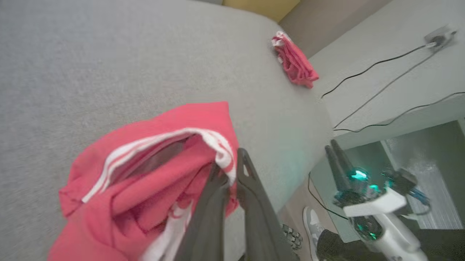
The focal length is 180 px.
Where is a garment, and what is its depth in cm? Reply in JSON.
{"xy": [302, 75], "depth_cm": 46.8}
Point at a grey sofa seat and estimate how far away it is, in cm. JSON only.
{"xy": [109, 61], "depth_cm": 22.6}
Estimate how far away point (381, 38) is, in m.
0.710
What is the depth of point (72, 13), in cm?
22.2
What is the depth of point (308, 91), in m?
0.575
